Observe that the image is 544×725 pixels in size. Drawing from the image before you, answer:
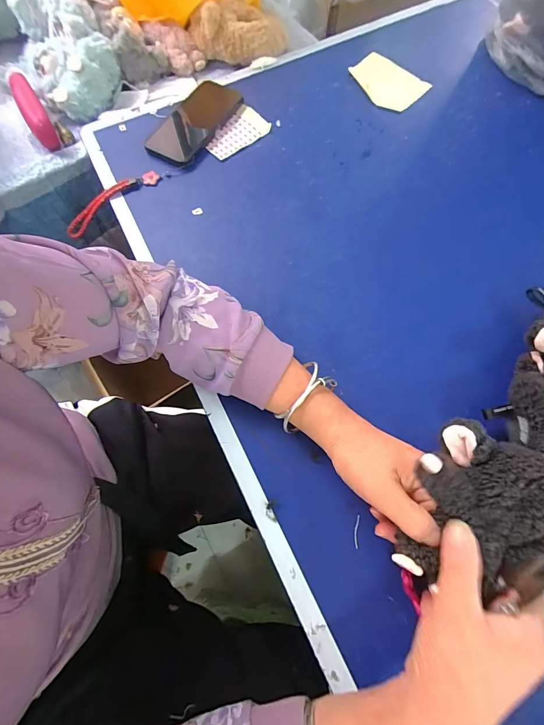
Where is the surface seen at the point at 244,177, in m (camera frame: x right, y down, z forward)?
(-0.040, -0.265, 0.485)

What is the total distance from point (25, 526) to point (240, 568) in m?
0.654

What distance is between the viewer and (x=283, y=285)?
428mm

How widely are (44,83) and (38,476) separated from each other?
609 mm

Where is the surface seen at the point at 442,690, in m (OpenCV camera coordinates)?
(0.105, 0.203, 0.222)

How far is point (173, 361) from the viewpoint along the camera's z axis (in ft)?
1.166

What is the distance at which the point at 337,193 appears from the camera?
18.56 inches

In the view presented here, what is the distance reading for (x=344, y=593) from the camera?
315mm

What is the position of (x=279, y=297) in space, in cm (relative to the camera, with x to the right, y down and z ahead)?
(0.8, -8.1, 42.1)

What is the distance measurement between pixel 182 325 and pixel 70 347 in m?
0.098

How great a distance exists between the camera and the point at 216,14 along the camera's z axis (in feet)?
1.696

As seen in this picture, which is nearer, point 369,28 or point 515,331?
point 515,331

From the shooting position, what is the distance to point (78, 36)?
0.493 metres

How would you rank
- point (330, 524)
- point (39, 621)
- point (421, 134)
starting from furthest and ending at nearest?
point (421, 134) > point (330, 524) > point (39, 621)

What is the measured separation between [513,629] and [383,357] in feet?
0.798

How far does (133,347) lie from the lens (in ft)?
1.051

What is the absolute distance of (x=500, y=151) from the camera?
1.632 ft

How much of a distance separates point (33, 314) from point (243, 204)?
0.324 metres

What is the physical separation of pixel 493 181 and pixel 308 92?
0.313m

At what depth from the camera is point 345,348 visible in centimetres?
39.7

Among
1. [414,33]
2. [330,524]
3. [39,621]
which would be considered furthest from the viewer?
[414,33]

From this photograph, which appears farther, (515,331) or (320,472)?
(515,331)

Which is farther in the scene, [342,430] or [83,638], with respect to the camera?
[83,638]
